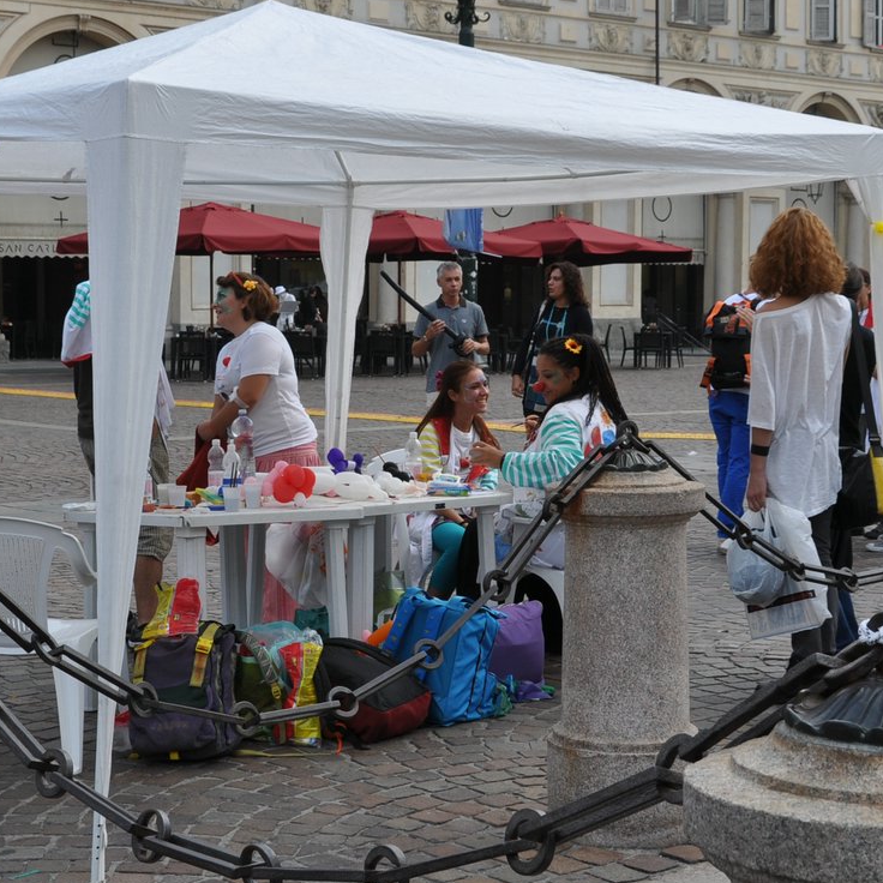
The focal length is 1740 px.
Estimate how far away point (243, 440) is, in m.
7.559
